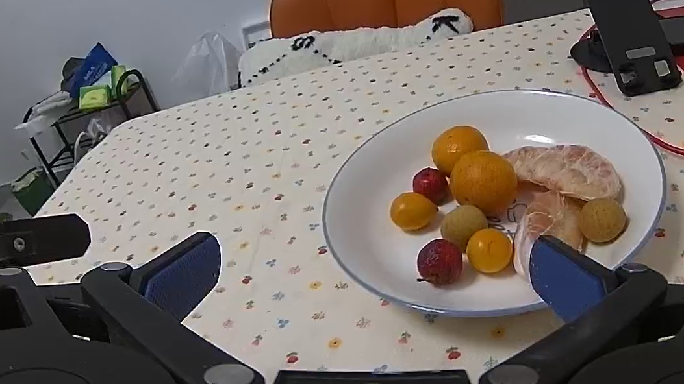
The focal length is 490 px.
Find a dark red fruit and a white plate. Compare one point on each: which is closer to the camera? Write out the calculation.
Dark red fruit: at (440, 262), depth: about 24.9 cm
White plate: at (371, 248), depth: about 28.6 cm
Comparison: 24.9 < 28.6
Answer: dark red fruit
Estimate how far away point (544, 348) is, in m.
0.063
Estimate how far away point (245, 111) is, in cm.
56.3
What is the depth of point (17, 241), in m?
0.150
